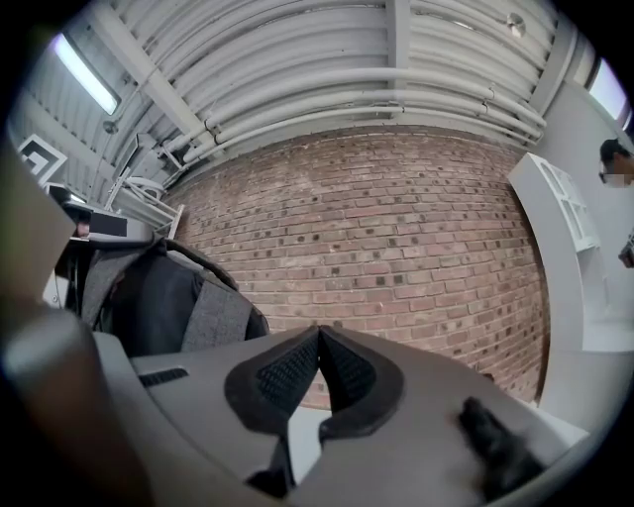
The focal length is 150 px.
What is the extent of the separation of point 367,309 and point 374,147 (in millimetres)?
1037

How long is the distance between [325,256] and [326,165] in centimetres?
62.3

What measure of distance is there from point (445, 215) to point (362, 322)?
0.694m

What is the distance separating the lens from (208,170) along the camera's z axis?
1.274 m

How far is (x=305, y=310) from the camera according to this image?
2.144 ft

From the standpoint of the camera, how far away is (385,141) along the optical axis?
0.881 metres

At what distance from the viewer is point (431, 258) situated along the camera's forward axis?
601mm

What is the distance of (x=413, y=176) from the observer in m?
0.748

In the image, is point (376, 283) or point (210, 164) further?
point (210, 164)

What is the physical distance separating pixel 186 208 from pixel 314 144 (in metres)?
1.340

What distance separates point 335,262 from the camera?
0.693 meters

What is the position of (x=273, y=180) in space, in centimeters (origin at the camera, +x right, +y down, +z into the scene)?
(-32.2, -51.0, 95.5)

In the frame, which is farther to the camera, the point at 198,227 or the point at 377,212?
the point at 198,227

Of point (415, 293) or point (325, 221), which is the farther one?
point (325, 221)

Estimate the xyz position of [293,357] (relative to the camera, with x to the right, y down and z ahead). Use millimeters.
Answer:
(-15, 58, 73)

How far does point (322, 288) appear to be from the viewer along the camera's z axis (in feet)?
2.194

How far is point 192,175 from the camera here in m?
1.353
